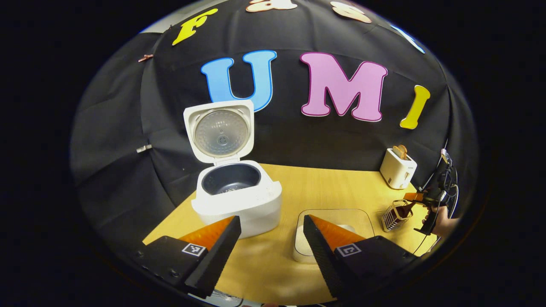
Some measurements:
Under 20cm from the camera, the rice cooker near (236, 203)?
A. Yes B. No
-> B. No
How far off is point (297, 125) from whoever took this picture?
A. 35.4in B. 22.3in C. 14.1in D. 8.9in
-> B. 22.3in
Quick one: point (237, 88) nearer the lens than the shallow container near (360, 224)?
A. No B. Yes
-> A. No
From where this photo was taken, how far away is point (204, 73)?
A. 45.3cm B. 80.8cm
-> A. 45.3cm
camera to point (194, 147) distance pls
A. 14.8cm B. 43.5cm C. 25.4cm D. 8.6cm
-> B. 43.5cm
